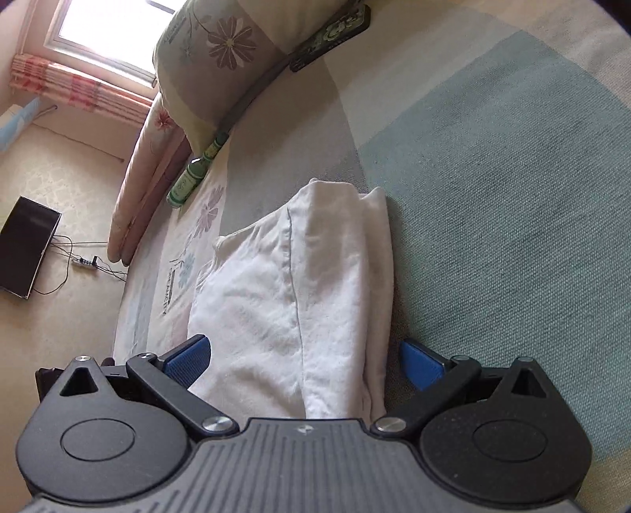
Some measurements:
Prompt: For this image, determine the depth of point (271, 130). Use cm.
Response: 38.7 cm

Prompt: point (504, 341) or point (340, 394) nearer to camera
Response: point (504, 341)

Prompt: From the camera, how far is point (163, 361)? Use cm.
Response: 9.3 cm

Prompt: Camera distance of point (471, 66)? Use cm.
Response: 14.7 cm

